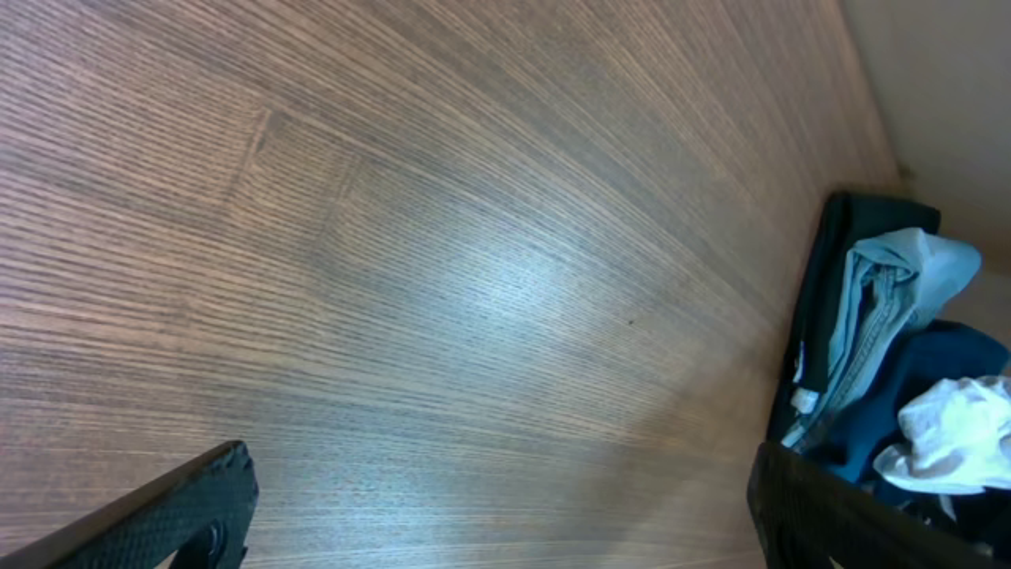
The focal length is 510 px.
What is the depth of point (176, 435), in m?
0.191
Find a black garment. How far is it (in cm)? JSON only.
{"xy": [861, 215], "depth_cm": 47.7}
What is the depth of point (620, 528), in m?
0.428
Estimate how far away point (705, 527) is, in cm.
54.5
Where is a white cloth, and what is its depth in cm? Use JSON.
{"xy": [956, 419], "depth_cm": 47.8}
